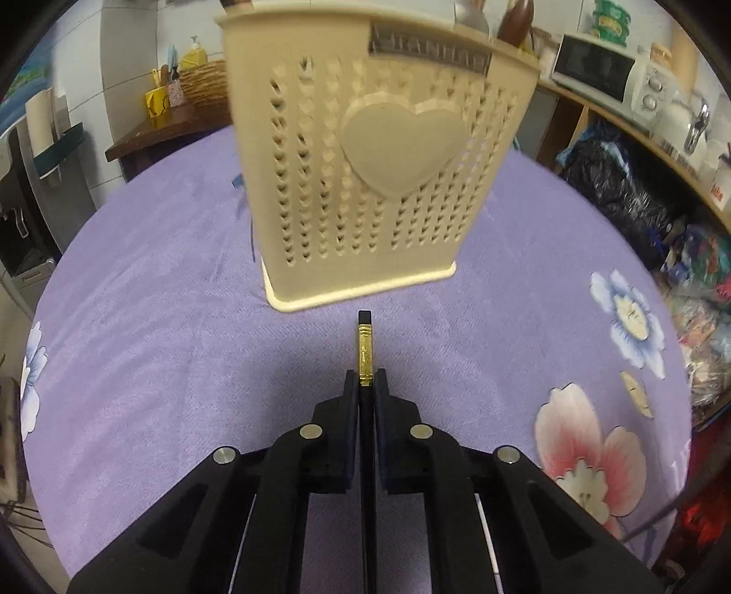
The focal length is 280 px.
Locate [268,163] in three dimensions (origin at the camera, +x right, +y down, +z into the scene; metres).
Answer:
(-0.036, -0.053, 0.089)

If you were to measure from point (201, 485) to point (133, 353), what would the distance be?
0.130 meters

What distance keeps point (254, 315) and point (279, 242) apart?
0.055 m

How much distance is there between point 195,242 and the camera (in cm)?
18.8

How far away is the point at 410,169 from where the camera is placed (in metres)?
0.111

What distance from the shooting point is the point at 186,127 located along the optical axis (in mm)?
476

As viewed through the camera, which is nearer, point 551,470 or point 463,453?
point 463,453

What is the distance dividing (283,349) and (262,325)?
2.1 cm

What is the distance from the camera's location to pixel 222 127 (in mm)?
515

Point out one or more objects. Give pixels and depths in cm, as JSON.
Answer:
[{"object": "utensil holder", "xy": [366, 151], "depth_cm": 9.8}, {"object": "desk", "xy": [137, 320], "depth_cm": 14.2}]

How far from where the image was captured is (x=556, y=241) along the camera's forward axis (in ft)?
0.817

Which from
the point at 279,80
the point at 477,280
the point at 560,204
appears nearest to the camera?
the point at 279,80

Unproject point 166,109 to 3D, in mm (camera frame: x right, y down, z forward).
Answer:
(-686, -674, 588)

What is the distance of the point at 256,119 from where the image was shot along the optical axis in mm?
73

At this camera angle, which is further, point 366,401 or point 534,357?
point 534,357

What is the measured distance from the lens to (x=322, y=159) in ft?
0.312

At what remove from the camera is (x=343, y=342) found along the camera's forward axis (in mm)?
154

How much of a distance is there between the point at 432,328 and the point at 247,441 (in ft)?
0.398
